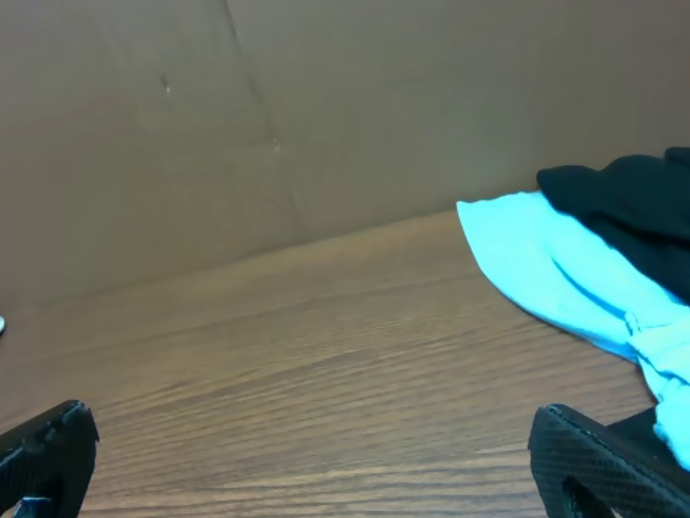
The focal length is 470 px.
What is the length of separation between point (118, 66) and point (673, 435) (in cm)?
61.4

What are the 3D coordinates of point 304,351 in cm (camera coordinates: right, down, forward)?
(-3.8, 8.6, 43.0)

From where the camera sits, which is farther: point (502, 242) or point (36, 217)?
point (36, 217)

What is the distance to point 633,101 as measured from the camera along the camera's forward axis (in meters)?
0.573

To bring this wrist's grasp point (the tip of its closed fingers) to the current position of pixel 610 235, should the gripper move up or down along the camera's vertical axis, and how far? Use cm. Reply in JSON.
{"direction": "up", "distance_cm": 5.6}

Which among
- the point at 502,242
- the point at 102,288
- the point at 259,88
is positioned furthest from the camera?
the point at 102,288

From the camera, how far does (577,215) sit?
488 millimetres

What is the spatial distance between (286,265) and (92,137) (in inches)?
11.71

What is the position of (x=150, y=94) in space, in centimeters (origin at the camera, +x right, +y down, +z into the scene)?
(-23.8, -20.1, 55.1)

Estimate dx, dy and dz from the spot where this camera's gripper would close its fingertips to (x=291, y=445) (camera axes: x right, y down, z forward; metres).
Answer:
(-0.032, 0.100, 0.240)

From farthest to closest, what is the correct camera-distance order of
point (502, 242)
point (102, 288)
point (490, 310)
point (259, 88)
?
1. point (102, 288)
2. point (259, 88)
3. point (502, 242)
4. point (490, 310)

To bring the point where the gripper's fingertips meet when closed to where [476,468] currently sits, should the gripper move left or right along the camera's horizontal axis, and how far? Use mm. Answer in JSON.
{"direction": "right", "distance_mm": 86}

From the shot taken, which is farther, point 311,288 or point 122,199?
point 122,199

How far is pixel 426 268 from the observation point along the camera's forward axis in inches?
20.01

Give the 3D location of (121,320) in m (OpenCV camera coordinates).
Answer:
(-0.289, 0.079, 0.582)

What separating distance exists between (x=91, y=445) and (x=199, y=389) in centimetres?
34.5

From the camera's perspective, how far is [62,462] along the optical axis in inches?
3.15

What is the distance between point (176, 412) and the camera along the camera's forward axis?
0.396 metres

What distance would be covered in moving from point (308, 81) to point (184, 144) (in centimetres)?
17.6

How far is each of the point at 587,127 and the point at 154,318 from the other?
22.86 inches

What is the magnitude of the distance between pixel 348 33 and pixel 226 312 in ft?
1.142

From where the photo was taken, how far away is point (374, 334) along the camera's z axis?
1.400ft

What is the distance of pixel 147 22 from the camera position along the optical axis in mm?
514

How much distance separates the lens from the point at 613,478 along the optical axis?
7.3 centimetres

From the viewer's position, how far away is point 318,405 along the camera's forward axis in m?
0.365

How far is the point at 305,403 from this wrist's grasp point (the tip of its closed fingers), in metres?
0.288

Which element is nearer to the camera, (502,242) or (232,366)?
(232,366)
